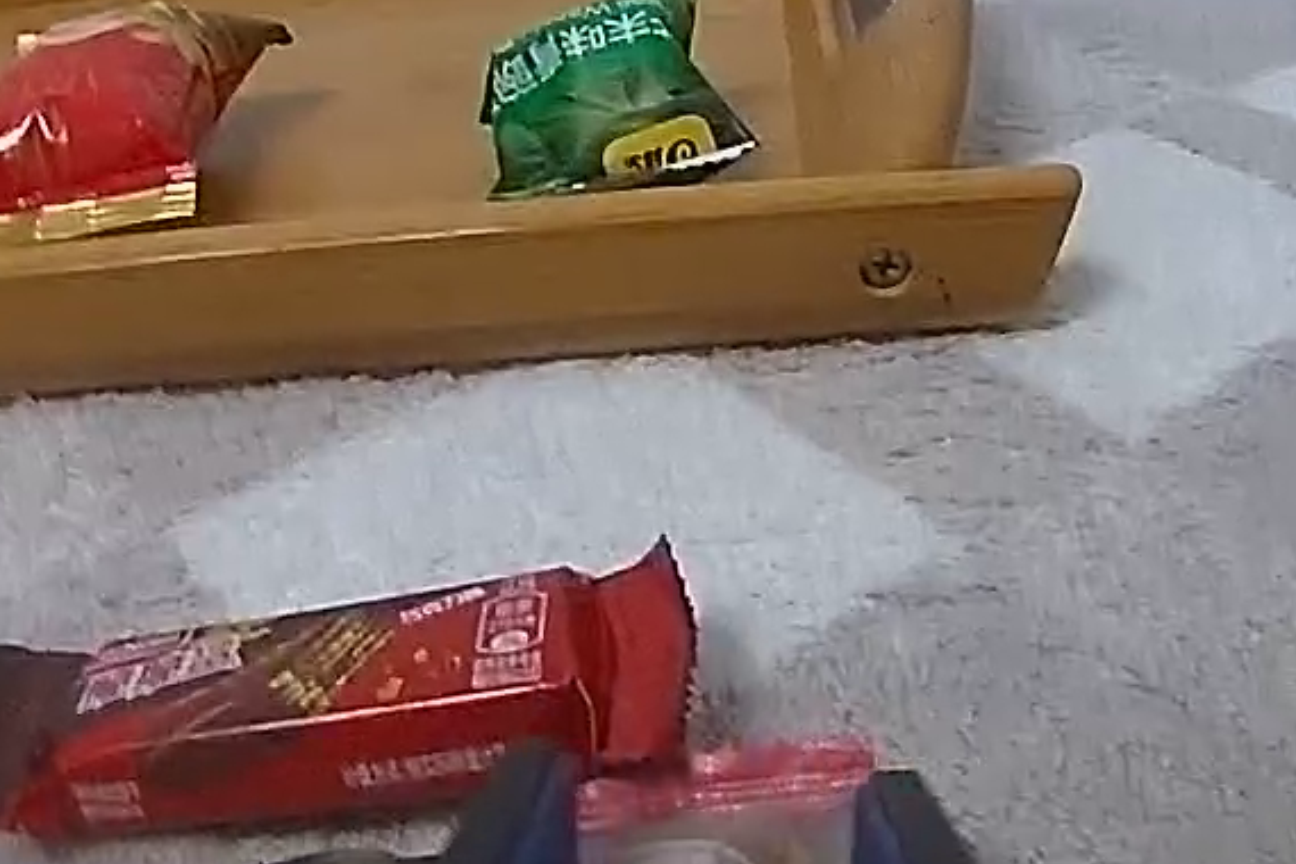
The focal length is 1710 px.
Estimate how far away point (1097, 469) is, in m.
0.25
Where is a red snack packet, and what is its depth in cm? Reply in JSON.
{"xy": [355, 708], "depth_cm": 18.6}
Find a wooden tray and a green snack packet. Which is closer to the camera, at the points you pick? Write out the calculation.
Wooden tray: pixel (771, 246), depth ~ 26.8 cm
Green snack packet: pixel (596, 103), depth ~ 30.0 cm
Comparison: 26.8 < 30.0
Closer: wooden tray
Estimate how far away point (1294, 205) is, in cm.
31.9
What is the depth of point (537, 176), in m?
0.30
